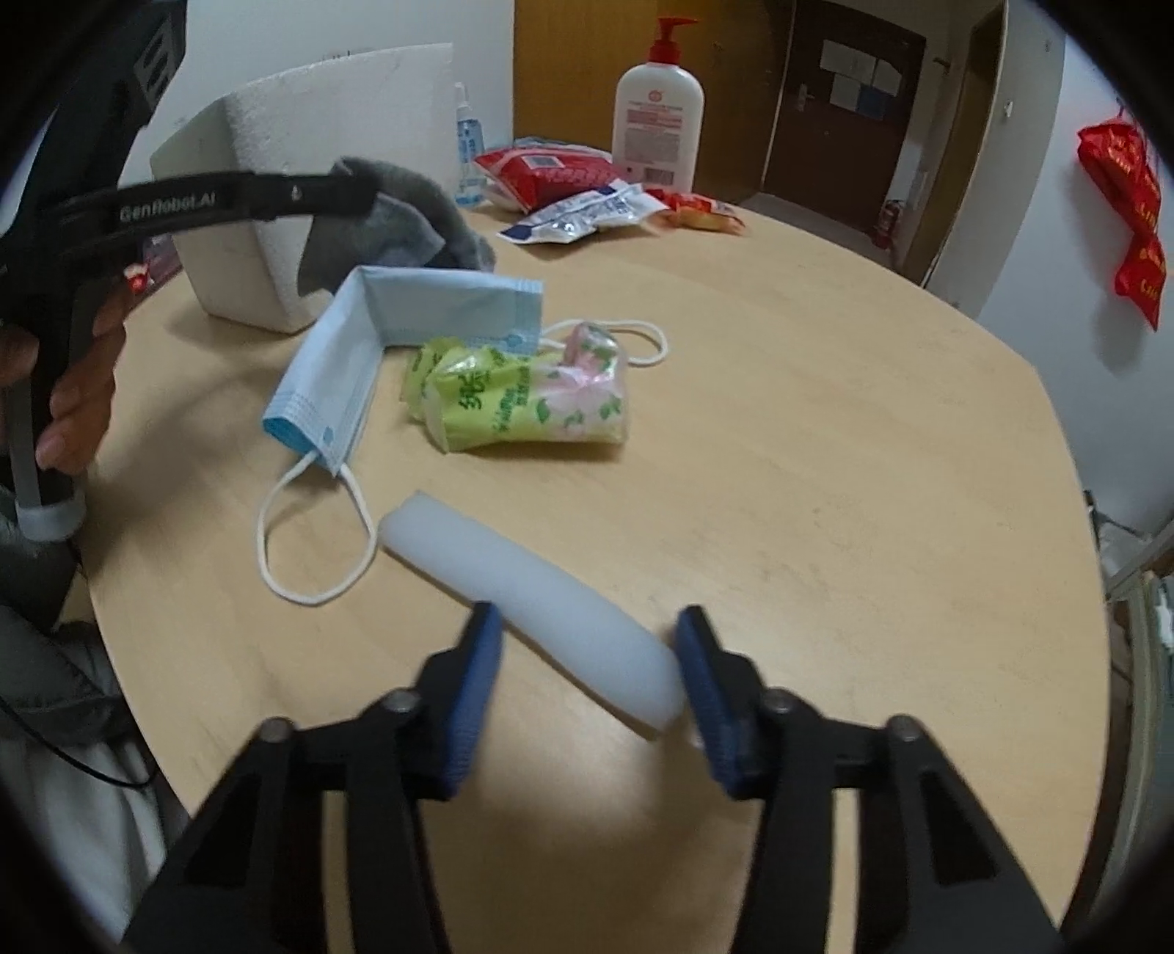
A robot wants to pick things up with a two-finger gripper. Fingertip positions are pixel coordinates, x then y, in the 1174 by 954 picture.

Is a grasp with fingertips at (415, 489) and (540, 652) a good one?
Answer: No

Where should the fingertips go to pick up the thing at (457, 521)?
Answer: [[453, 652], [548, 514]]

